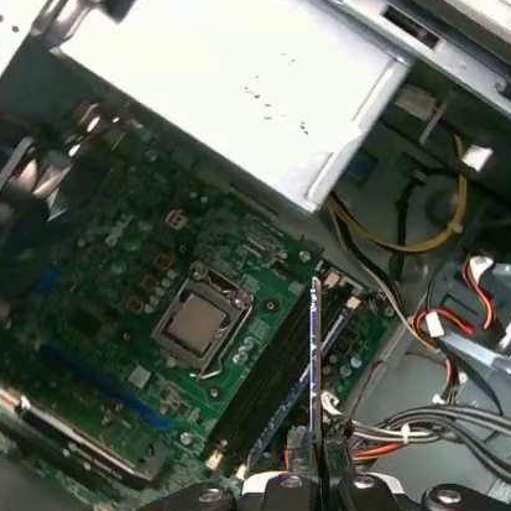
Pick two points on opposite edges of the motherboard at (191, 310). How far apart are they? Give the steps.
True span ≈ 24.5 cm
Edges: (61, 485), (264, 214)
Apparent span = sqrt((264 - 61)^2 + (485 - 214)^2) = 339 px
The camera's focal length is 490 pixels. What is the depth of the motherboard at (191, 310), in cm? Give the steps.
Depth = focal length * true span / apparent span = 490 * 24.5 / 339 = 35.4 cm
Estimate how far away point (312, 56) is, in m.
0.21
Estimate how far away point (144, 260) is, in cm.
35.2
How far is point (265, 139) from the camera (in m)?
0.21
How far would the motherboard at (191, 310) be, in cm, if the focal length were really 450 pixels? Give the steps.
Depth = focal length * true span / apparent span = 450 * 24.5 / 339 = 32.5 cm
